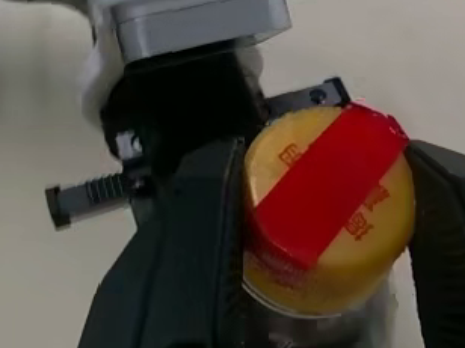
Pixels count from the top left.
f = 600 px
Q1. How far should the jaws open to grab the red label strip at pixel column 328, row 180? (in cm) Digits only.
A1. 1.1

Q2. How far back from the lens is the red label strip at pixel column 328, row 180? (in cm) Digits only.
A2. 8.5

